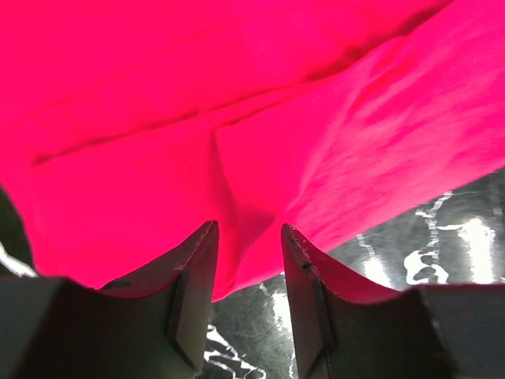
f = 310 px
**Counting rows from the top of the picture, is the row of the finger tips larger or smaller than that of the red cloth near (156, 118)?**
Larger.

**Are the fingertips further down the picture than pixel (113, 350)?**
No.

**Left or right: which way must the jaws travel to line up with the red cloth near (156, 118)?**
Left.

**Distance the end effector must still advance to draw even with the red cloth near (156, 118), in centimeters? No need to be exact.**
4 cm.

